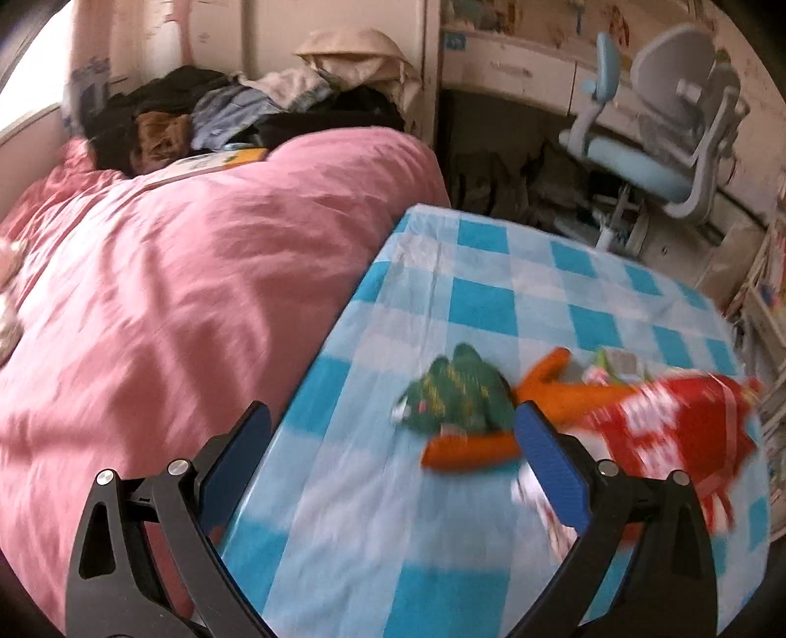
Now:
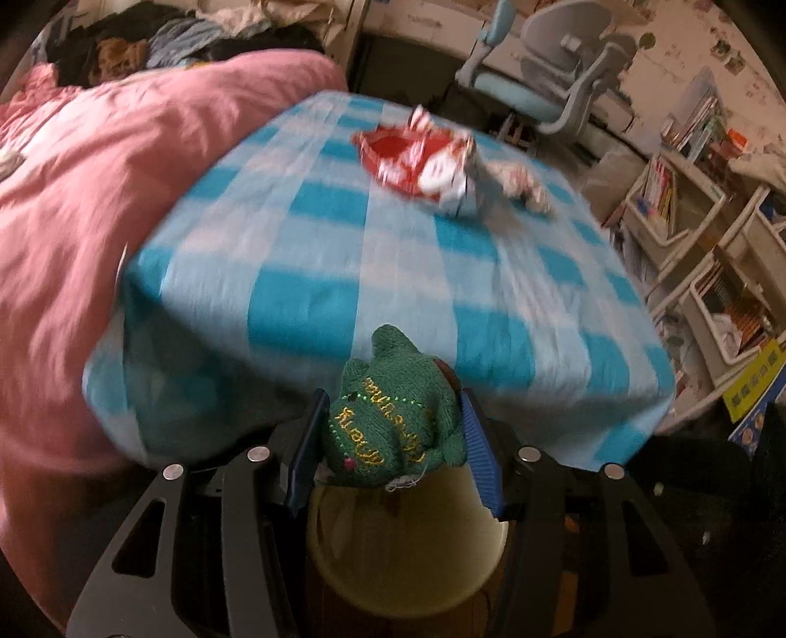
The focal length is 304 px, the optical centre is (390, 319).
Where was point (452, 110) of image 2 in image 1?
[552, 173]
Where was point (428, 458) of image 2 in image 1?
moved
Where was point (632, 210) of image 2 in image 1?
[756, 298]
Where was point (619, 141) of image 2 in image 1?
[734, 205]
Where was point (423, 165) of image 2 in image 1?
hidden
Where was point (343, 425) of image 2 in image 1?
moved
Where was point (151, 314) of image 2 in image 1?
out of view
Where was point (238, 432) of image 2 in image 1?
out of view
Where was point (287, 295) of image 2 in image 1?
out of view
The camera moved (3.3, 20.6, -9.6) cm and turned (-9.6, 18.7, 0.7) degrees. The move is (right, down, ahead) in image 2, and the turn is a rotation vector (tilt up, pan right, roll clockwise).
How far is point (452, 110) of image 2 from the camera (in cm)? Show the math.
Match in image 1: (552, 173)
Lens distortion: too large to triangulate
Estimated depth ≈ 125.4 cm
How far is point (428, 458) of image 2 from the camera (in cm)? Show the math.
Match in image 1: it moved, so can't triangulate
Estimated depth ≈ 9.7 cm
